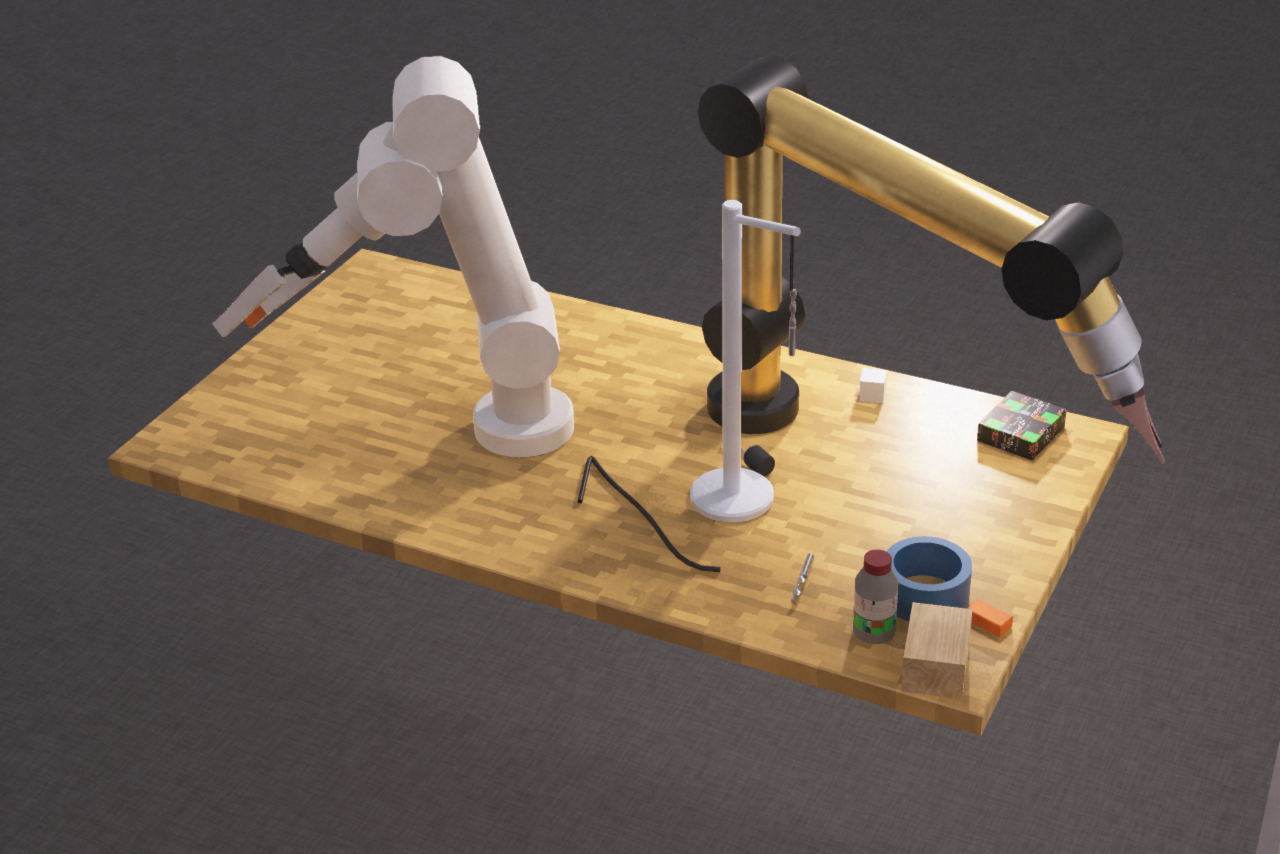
closer: the box at 1021,425 or the bottle at 875,599 - The bottle.
3D distance between the box at 1021,425 and the block at 990,618 - 0.4 metres.
closer: pixel 931,678 or pixel 271,811 - Pixel 931,678.
true distance the bottle at 875,599 to pixel 406,465 - 0.7 metres.
the block at 990,618 observed depth - 2.2 metres.
less depth (pixel 552,236 vs pixel 859,146) - Pixel 859,146.
pixel 1052,429 depth value - 2.5 metres.
depth at pixel 765,143 - 2.3 metres.
